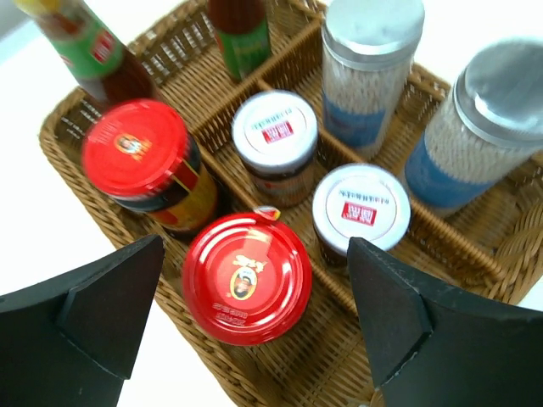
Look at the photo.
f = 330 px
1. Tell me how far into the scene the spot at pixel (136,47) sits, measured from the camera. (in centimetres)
34.0 centimetres
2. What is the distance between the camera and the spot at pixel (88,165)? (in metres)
0.199 metres
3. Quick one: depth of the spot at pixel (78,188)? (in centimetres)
28.9 centimetres
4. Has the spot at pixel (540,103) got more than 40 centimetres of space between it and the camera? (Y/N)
N
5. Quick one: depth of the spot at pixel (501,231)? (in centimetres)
28.7 centimetres
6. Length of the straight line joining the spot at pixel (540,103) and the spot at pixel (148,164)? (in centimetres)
20.4 centimetres
